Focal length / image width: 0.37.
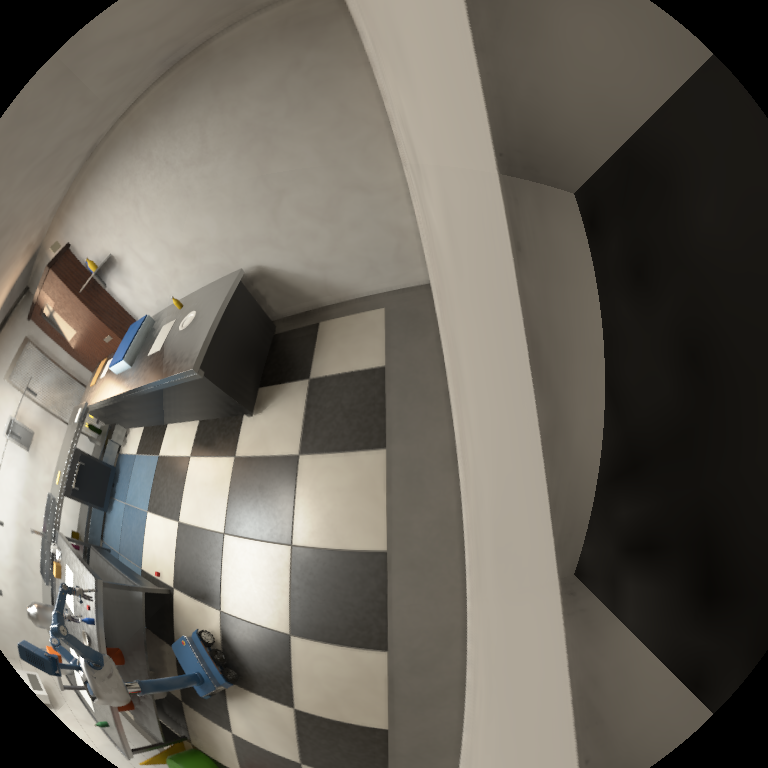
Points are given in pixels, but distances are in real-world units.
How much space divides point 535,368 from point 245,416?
2.840m

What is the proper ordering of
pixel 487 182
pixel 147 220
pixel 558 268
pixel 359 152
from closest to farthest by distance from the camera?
1. pixel 487 182
2. pixel 558 268
3. pixel 359 152
4. pixel 147 220

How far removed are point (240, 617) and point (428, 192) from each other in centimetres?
269.3

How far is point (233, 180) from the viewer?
1.733 meters

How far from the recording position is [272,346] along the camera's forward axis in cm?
298.8

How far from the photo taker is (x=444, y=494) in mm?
1738

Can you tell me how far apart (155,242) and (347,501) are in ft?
10.681

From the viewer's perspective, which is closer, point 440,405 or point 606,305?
point 606,305

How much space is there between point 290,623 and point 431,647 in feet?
3.343

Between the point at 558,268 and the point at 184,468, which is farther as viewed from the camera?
the point at 184,468

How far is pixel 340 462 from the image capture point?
205.2 centimetres

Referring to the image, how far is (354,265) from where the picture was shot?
2.643 meters

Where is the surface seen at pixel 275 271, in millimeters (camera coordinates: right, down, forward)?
(-1139, -1181, 2645)

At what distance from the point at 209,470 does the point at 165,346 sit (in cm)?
129.7

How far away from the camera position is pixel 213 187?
1.743m

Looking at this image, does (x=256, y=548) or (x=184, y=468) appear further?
(x=184, y=468)

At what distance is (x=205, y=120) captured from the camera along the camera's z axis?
1190 mm

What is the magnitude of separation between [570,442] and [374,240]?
267.5 centimetres

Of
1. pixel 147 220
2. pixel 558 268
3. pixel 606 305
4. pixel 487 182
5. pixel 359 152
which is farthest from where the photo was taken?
pixel 147 220

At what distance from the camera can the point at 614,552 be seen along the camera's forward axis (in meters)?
0.063

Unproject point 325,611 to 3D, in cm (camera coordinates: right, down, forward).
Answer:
(-40.3, 156.7, 146.6)

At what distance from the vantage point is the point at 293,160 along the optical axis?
1676 millimetres

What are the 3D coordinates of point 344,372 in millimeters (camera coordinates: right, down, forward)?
(-354, -103, 2502)
